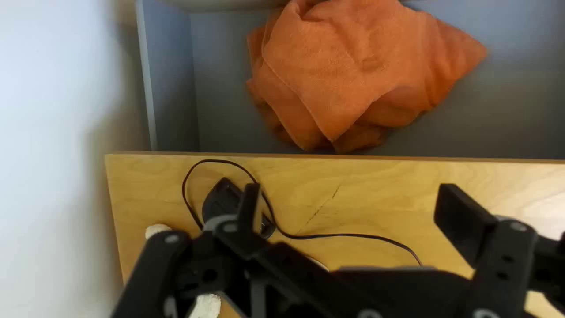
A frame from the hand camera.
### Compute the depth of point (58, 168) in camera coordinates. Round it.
It's about 46 centimetres away.

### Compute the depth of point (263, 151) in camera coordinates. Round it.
It's about 68 centimetres away.

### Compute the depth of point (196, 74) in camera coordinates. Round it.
It's about 66 centimetres away.

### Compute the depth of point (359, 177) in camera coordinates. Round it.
It's about 42 centimetres away.

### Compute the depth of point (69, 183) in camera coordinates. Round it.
It's about 49 centimetres away.

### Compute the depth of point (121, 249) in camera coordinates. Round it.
It's about 51 centimetres away.

